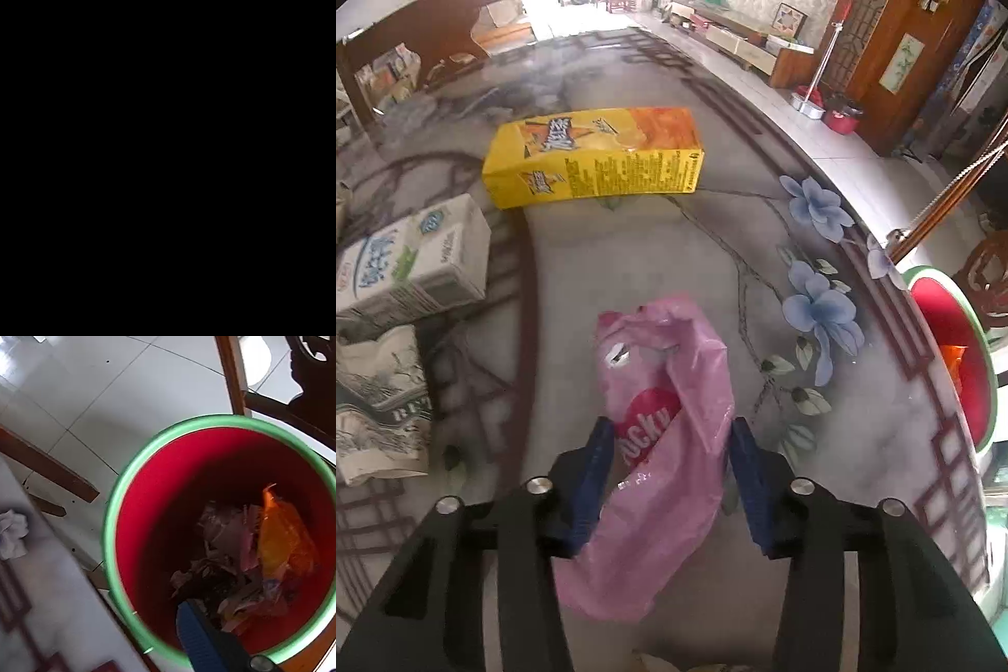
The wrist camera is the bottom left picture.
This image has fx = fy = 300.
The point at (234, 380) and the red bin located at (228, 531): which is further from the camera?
The point at (234, 380)

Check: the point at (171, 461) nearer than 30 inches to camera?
Yep

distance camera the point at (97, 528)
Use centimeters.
108 centimeters

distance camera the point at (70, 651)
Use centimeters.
19 centimeters

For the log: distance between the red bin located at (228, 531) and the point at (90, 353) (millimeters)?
1416 millimeters

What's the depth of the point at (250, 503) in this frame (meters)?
0.41 meters

